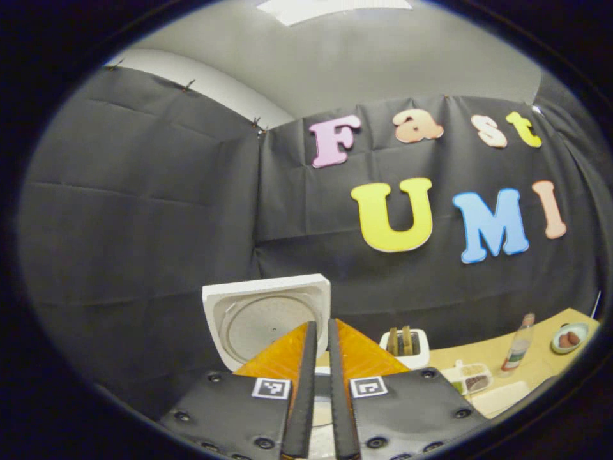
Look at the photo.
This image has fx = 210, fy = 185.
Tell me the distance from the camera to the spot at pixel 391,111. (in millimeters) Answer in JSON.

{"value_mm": 859}

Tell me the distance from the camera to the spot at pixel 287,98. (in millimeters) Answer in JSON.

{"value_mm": 2253}

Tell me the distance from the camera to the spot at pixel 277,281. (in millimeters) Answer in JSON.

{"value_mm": 372}

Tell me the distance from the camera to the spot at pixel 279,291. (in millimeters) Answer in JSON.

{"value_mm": 362}

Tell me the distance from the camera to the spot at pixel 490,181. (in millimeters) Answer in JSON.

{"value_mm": 577}

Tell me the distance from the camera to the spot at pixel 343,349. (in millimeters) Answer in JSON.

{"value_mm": 94}

